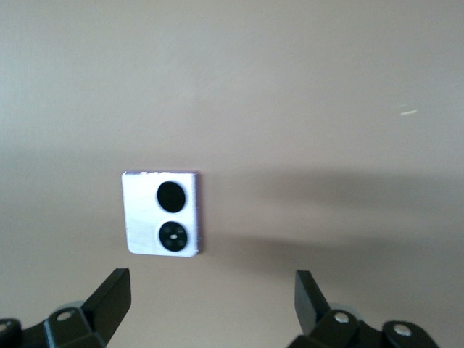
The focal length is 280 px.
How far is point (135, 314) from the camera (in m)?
0.320
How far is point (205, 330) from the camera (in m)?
0.308
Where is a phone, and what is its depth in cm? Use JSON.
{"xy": [160, 213], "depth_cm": 28.3}
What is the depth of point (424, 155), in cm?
24.6
